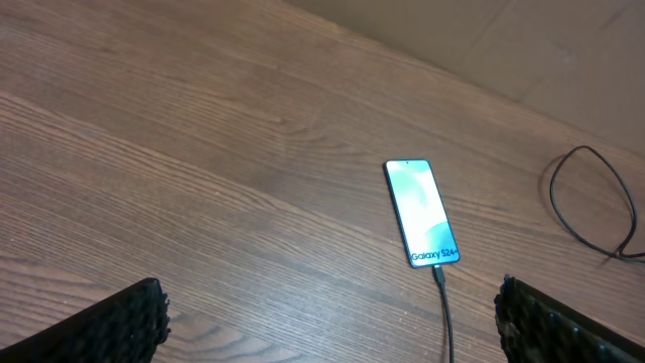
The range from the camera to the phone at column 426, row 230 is 17.6 inches.
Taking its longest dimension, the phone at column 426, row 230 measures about 6.0 inches.
